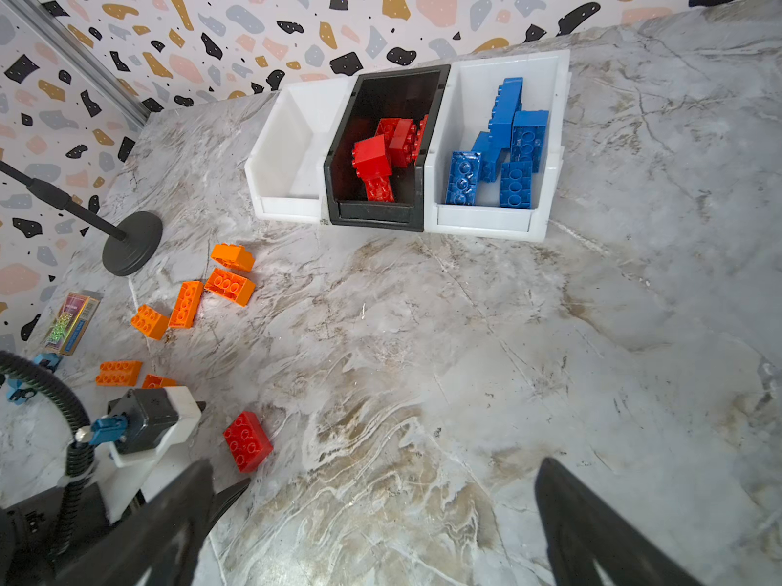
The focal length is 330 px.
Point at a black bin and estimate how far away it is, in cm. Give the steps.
Location: (390, 94)
Edge pixels: (368, 226), (394, 71)
Apparent size = sqrt((394 - 368)^2 + (226 - 71)^2) = 157 px
Physical size: about 18.4 cm
Depth = focal length * physical size / apparent size = 330 * 18.4 / 157 = 38.7 cm
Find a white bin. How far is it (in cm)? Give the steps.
Location: (475, 80)
Edge pixels: (485, 236), (504, 57)
Apparent size = sqrt((504 - 485)^2 + (236 - 57)^2) = 180 px
Physical size: about 18.6 cm
Depth = focal length * physical size / apparent size = 330 * 18.6 / 180 = 34.1 cm
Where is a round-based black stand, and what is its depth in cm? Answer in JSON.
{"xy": [126, 255], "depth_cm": 54.5}
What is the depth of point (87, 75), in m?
0.673
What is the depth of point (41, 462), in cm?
45.3
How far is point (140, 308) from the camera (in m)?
0.475
